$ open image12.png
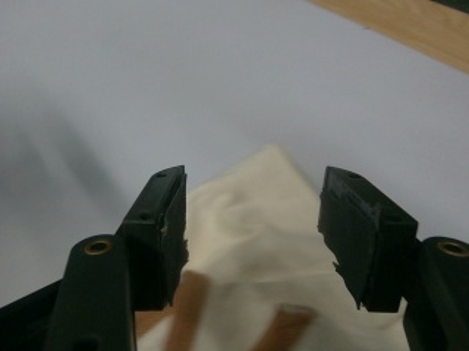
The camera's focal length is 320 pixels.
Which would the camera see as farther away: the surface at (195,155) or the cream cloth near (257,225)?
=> the surface at (195,155)
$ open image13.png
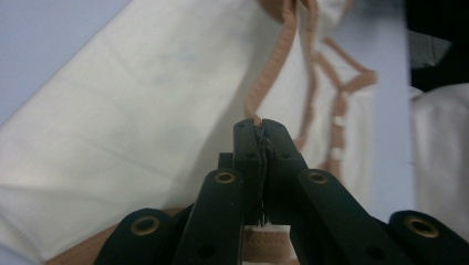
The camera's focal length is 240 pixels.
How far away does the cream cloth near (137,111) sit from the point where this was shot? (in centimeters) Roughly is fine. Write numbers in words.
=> sixteen centimetres
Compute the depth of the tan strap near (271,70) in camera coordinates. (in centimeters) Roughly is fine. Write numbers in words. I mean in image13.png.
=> seventeen centimetres
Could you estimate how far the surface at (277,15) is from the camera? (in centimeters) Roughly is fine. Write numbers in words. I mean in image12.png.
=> twenty-eight centimetres
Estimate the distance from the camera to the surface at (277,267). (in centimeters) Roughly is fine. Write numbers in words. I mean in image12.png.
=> seventeen centimetres
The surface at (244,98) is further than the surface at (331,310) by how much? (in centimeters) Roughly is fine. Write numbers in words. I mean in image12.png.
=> eight centimetres
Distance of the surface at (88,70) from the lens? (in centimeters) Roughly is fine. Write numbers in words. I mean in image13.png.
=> seventeen centimetres
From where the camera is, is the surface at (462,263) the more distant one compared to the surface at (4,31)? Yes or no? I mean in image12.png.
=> no
